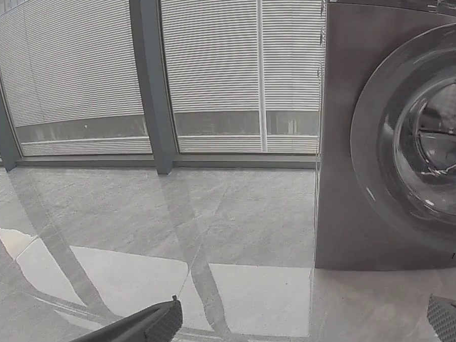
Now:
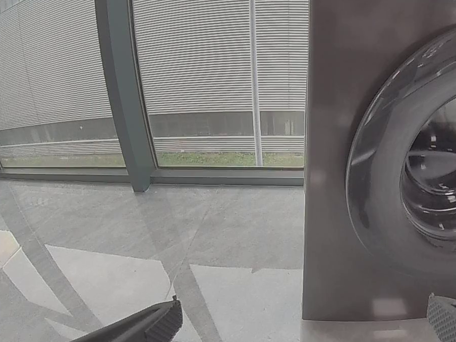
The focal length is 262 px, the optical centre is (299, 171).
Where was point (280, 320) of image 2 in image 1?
[295, 270]
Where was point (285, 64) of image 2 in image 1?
[289, 64]
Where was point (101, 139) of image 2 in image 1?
[126, 127]
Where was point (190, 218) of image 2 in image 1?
[212, 194]
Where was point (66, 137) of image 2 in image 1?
[91, 126]
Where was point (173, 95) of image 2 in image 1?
[196, 87]
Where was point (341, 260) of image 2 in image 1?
[347, 208]
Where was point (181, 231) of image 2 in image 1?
[205, 205]
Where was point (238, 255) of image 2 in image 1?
[257, 222]
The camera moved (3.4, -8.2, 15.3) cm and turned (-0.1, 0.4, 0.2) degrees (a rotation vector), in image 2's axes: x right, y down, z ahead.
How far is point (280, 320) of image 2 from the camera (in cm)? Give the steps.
Match in image 1: (295, 270)
Lens distortion: too large to triangulate
Estimated depth ≈ 62.6 cm
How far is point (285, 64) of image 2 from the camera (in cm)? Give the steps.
Match in image 1: (289, 64)
Lens distortion: too large to triangulate
Estimated depth ≈ 102.8 cm
